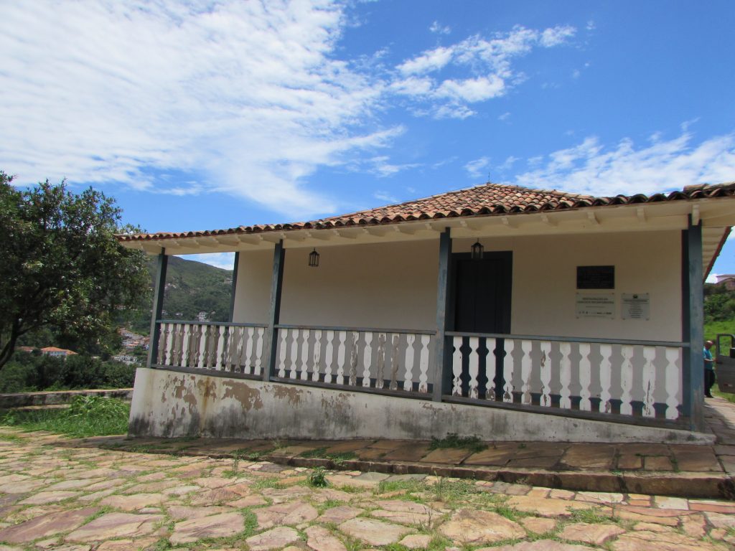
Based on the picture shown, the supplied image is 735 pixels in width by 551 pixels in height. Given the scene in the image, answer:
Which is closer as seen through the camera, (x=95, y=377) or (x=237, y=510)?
(x=237, y=510)

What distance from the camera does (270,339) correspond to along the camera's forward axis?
6.65 meters

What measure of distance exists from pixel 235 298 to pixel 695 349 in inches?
279

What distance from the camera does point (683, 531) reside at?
2.84m

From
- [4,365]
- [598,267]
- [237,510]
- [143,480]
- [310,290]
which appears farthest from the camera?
[4,365]

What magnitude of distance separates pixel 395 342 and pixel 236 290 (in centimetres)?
433

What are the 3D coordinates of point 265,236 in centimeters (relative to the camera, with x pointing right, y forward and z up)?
(-140, 668, 53)

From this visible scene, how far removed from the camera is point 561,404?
4777 millimetres

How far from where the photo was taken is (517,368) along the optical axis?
659 centimetres

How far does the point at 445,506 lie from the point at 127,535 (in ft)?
7.03

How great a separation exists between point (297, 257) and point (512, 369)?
4565 millimetres

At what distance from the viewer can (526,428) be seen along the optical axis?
4.85 meters

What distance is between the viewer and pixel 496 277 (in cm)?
680

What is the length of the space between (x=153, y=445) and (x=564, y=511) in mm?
5481

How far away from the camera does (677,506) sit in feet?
10.6

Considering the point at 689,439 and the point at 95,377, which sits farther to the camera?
the point at 95,377

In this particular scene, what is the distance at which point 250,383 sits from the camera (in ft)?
21.9

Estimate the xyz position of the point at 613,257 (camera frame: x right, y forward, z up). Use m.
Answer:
(3.07, 6.12, 0.22)

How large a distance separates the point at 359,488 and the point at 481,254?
11.7 feet

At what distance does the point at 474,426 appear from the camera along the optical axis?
5.07 m

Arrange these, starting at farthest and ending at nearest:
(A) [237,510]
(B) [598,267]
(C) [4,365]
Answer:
1. (C) [4,365]
2. (B) [598,267]
3. (A) [237,510]

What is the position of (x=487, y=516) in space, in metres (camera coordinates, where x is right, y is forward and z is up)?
(0.78, 3.21, -1.58)
